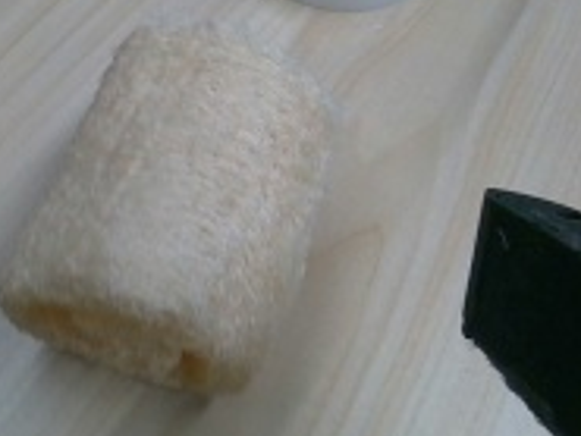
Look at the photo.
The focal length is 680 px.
Please tell me the depth of the loofah roll at column 180, row 208 as seen from the camera. No need to be exact. Reply in plain English. Don't guess: give "none" if it isn't shown.
Approximately 5 in.

Give me the range from the camera to the spot at column 500, row 290. No need to be exact. Reply in plain English.
4 in from the camera.

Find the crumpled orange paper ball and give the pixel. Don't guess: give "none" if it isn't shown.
none

